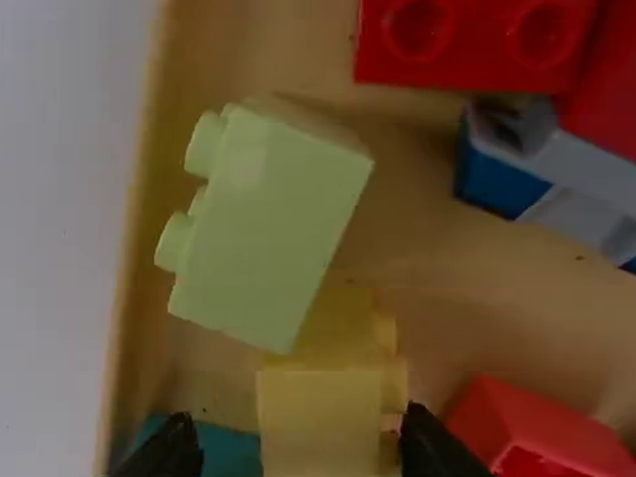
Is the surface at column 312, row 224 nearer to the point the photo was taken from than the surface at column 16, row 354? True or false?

true

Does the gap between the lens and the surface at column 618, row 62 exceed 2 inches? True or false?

true

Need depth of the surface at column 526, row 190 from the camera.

3.3 inches

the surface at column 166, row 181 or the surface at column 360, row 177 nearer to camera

the surface at column 360, row 177

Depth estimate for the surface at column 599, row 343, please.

4.3 inches

